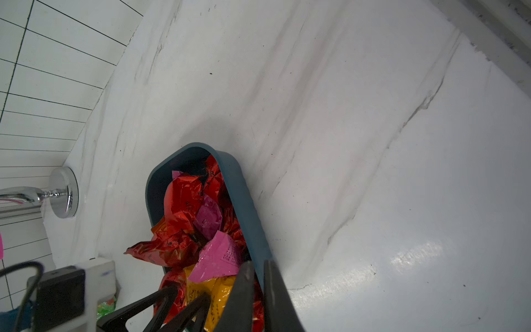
> the pink tea bag at <218, 263> less than 60mm from the end effector fingertips
Write 1 for yes and 0 for no.
0
